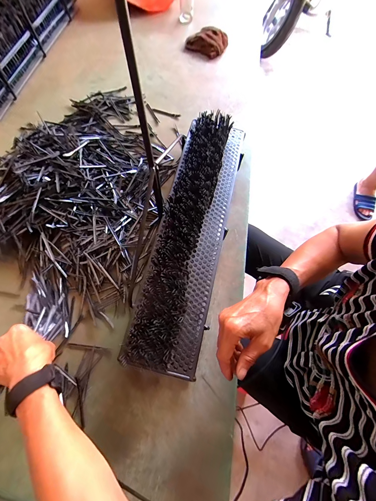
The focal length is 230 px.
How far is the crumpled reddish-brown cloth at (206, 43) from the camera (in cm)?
79.9
